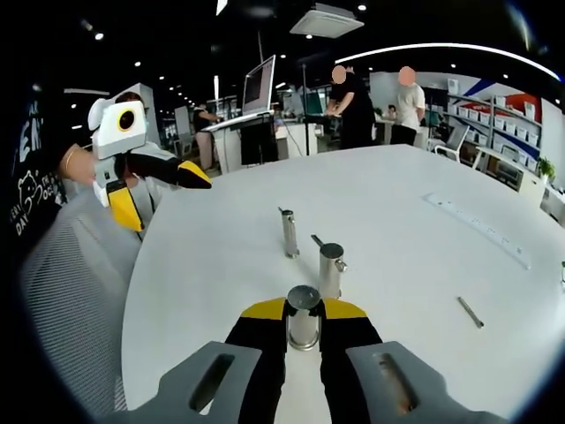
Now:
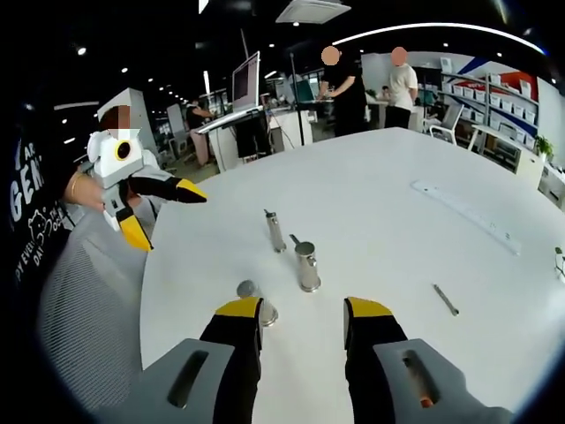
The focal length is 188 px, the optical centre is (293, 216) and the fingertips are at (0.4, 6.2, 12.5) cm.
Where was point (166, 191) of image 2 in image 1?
[166, 173]
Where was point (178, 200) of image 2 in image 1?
[179, 185]
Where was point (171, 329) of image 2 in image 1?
[161, 330]
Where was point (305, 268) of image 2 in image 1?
[329, 275]
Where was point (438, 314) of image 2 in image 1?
[462, 326]
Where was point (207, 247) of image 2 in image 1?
[209, 243]
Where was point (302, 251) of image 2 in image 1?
[329, 253]
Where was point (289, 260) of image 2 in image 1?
[302, 266]
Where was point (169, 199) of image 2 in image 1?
[169, 182]
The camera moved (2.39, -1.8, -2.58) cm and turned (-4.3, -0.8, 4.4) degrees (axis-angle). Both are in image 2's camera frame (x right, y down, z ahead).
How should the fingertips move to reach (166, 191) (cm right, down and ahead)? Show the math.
In image 1: (166, 173)
Lens distortion: significant, but it mostly cancels in the depth
With the camera's turn undone = (166, 173) rotated by (4.3, 0.8, -4.4) degrees = (164, 168)
Disparity in y = 168 - 191 = -23 px
Pixels from centre = 168 - 216 = -48 px
Depth = (focal length * move down - pixels from centre * move ahead) / disparity = (188 * (-1.8) - (-48) * (-2.58)) / (-23) = (-338.4 - 123.84) / (-23) = -462.24 / (-23) = 20.1 cm
Right of the camera ≈ -16.6 cm
Down from the camera ≈ -3.2 cm
From the fingertips = (right, down, depth) - fingertips = (-16.6, -3.2, 20.1) - (0.4, 6.2, 12.5) = (-17.0, -9.4, 7.6) cm
Between the fingers? no
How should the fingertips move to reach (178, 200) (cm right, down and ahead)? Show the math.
In image 1: (179, 185)
Lens distortion: significant, but it mostly cancels in the depth
With the camera's turn undone = (179, 185) rotated by (4.3, 0.8, -4.4) degrees = (178, 179)
Disparity in y = 179 - 200 = -21 px
Pixels from centre = 179 - 216 = -37 px
Depth = (focal length * move down - pixels from centre * move ahead) / disparity = (188 * (-1.8) - (-37) * (-2.58)) / (-21) = (-338.4 - 95.46) / (-21) = -433.86 / (-21) = 20.7 cm
Right of the camera ≈ -14.7 cm
Down from the camera ≈ -2.0 cm
From the fingertips = (right, down, depth) - fingertips = (-14.7, -2.0, 20.7) - (0.4, 6.2, 12.5) = (-15.1, -8.2, 8.2) cm
Between the fingers? no
